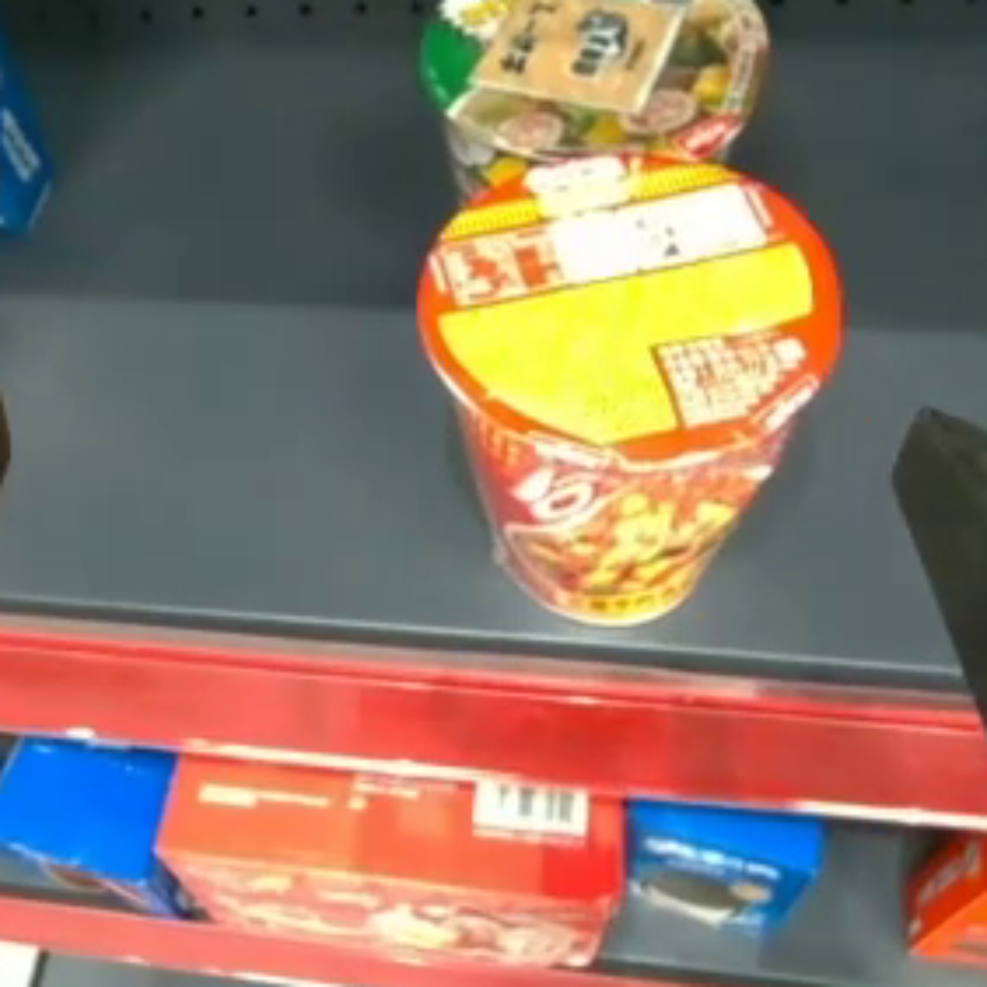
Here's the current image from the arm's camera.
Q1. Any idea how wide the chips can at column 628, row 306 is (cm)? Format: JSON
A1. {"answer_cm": 8.7}

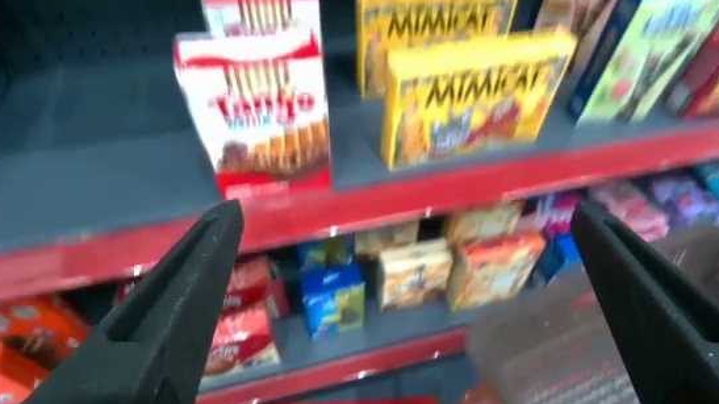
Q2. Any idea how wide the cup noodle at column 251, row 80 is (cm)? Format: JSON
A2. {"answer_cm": 10.0}

